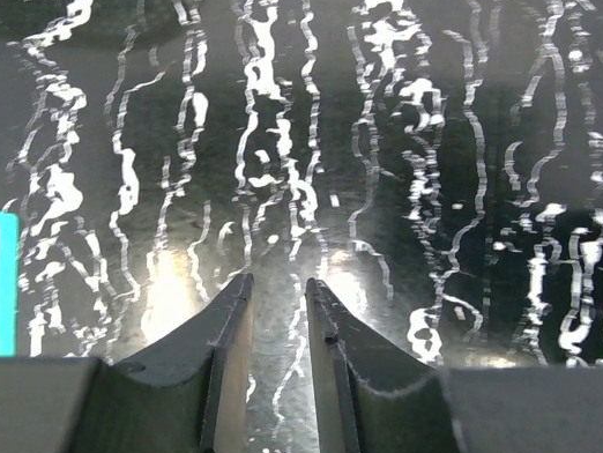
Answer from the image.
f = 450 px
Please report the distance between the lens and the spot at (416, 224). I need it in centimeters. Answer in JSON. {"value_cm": 37.6}
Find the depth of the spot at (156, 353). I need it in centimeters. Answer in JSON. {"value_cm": 8.2}
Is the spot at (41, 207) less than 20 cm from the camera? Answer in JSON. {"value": false}
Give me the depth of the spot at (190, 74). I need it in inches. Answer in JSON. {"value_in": 14.3}
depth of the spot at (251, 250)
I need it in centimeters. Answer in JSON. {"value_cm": 36.7}
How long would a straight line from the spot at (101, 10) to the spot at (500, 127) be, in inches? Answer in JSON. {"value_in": 13.5}
